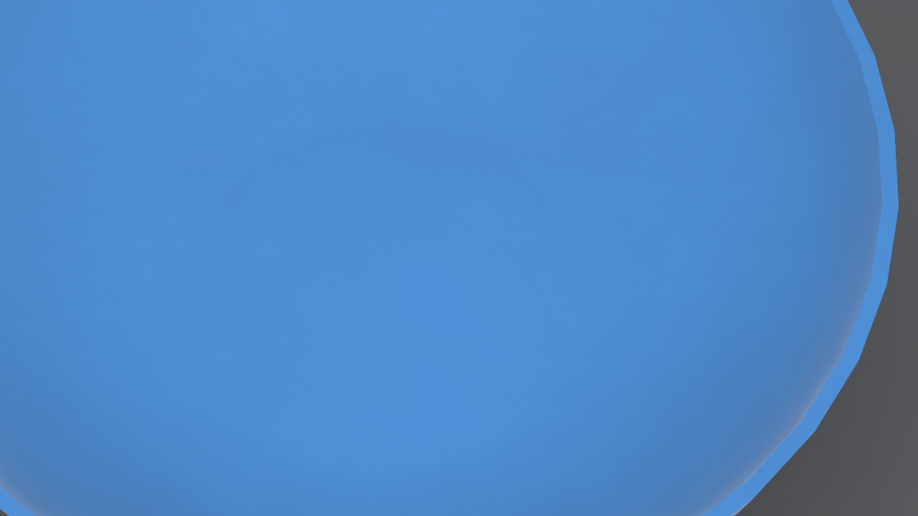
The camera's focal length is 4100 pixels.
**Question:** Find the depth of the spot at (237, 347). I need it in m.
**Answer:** 0.783 metres.

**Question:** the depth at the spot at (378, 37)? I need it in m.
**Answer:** 0.815 metres.

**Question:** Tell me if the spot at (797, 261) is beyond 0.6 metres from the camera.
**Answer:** Yes.

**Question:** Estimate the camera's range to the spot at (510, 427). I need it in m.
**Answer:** 0.773 metres.

